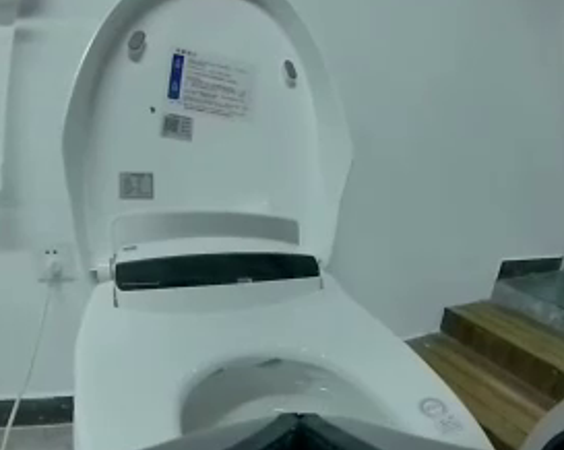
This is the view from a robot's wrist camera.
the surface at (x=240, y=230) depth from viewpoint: 20 in
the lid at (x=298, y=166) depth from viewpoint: 22 in
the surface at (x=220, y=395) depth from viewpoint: 16 in
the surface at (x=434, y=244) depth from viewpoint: 41 in
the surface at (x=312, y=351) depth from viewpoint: 14 in
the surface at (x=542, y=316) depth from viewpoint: 40 in
